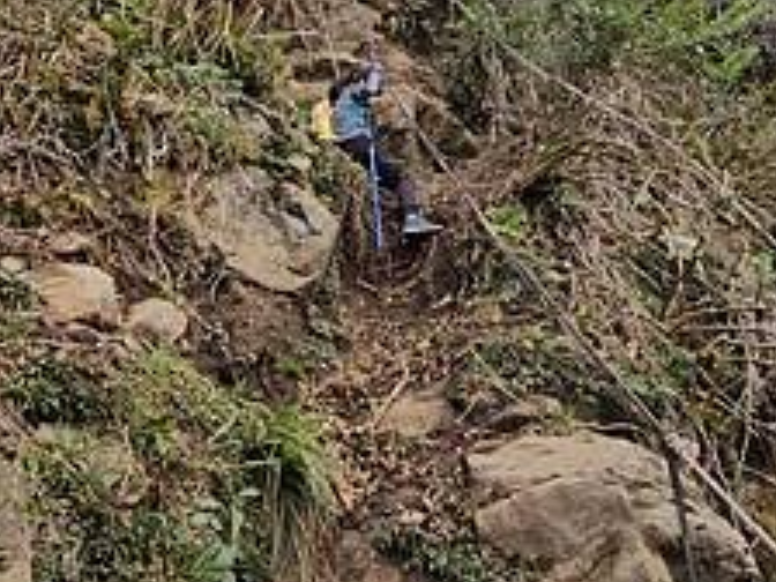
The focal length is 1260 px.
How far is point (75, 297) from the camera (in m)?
2.54
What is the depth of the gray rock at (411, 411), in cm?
292.2
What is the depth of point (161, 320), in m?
2.64
